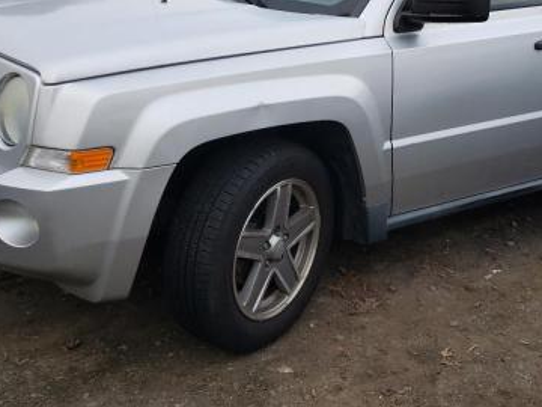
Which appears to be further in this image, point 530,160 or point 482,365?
point 530,160

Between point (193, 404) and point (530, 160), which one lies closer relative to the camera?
point (193, 404)

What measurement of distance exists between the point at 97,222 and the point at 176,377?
753 mm

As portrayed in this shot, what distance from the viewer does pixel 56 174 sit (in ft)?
8.70

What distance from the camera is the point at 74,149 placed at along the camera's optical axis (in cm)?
262

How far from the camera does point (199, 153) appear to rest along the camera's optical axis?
2.98 meters

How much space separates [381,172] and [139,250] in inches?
43.2

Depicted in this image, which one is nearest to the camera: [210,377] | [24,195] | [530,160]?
[24,195]

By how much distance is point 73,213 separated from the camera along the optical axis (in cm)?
264

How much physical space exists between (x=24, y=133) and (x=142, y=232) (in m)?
0.50

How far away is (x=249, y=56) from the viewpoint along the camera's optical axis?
294cm

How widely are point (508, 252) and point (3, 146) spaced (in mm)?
2655

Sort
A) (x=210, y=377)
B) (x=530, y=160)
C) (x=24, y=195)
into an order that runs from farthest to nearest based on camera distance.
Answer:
(x=530, y=160) > (x=210, y=377) > (x=24, y=195)

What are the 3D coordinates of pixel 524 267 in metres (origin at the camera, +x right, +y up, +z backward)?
(1.32, -0.34, -4.05)

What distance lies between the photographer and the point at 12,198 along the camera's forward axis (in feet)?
8.73

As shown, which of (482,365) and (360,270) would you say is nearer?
(482,365)

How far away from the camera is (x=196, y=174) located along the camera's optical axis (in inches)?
117

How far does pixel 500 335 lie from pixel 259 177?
1.31 meters

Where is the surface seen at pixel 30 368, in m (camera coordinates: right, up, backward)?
(-0.90, -0.62, -3.17)

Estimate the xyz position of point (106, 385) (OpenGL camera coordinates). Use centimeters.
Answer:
(-60, -66, -306)

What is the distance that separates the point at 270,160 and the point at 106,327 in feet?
3.46

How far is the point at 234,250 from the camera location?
2974 millimetres

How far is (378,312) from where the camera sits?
141 inches
